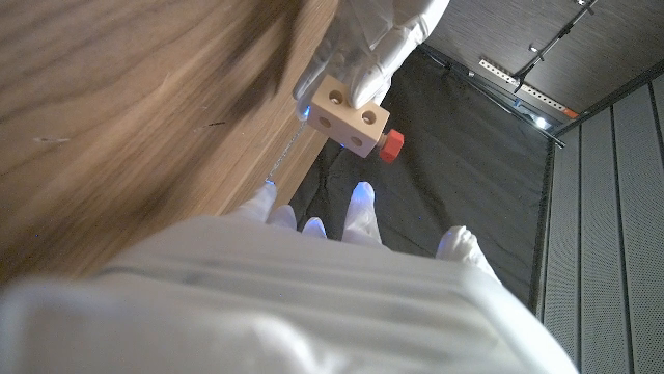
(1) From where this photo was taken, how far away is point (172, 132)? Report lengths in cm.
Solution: 17.2
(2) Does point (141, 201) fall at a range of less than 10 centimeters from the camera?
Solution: no
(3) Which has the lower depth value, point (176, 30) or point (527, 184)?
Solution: point (176, 30)
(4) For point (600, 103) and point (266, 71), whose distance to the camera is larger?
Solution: point (600, 103)
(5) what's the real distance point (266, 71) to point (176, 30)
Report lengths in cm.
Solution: 11.5
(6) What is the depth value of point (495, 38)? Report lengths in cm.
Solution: 175.6
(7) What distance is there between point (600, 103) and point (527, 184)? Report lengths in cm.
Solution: 157.0
